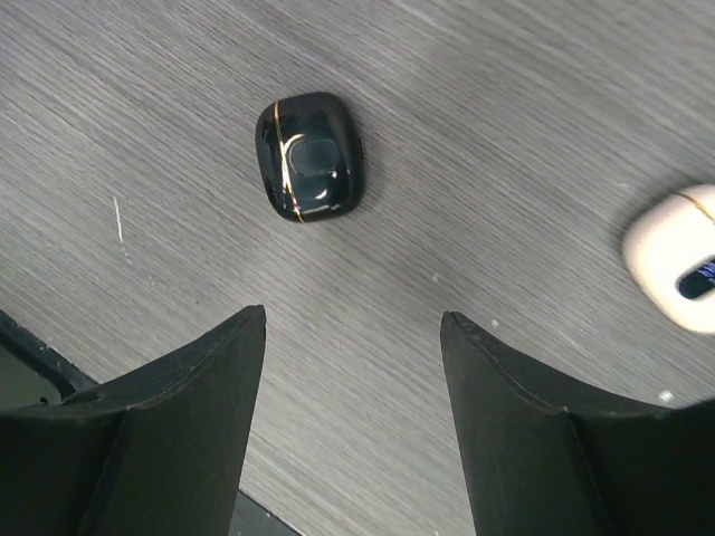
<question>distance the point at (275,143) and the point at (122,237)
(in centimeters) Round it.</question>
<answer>11 cm</answer>
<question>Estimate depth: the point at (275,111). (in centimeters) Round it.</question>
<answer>18 cm</answer>
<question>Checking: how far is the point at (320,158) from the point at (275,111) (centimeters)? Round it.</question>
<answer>3 cm</answer>
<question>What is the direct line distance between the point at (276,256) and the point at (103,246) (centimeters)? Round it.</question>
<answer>10 cm</answer>
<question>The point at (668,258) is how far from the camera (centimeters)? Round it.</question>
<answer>16 cm</answer>
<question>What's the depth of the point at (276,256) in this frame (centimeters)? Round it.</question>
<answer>22 cm</answer>
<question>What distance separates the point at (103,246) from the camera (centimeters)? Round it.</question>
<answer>24 cm</answer>
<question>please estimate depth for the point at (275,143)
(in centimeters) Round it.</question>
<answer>18 cm</answer>
